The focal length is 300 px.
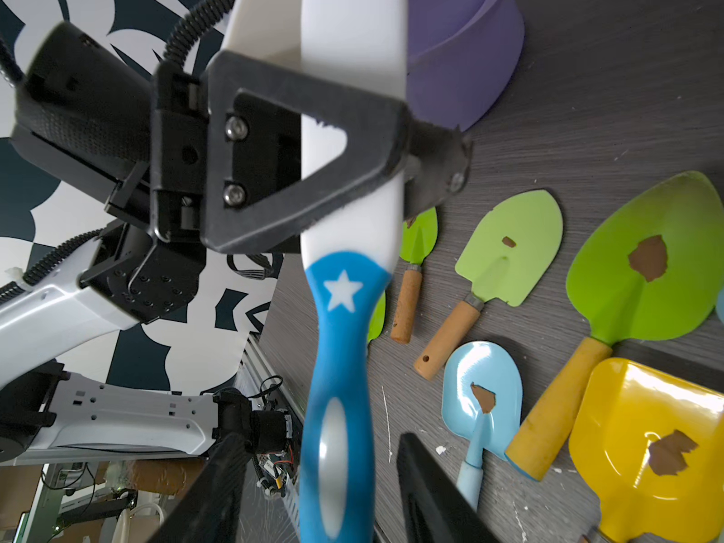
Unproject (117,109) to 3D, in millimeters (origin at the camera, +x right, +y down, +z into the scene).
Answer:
(-124, -77, 140)

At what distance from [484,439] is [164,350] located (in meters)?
0.683

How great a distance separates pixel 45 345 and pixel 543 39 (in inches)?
20.97

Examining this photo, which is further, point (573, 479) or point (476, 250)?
point (476, 250)

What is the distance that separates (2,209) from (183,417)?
0.484 metres

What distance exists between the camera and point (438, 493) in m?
0.073

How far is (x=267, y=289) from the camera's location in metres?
0.752

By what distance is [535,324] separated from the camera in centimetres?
27.7

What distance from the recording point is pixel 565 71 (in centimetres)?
30.7

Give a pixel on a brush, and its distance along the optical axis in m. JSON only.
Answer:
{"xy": [354, 228], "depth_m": 0.088}

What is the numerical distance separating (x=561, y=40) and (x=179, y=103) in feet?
1.181

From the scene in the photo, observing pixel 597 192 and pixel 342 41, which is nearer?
pixel 342 41

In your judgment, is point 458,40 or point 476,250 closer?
point 458,40

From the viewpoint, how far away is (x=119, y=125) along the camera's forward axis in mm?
141

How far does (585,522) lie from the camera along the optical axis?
0.737 ft

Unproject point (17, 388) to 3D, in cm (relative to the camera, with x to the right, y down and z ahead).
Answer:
(-34.7, 11.1, 26.4)

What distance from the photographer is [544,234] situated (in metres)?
0.285

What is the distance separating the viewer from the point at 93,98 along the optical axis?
0.134 metres
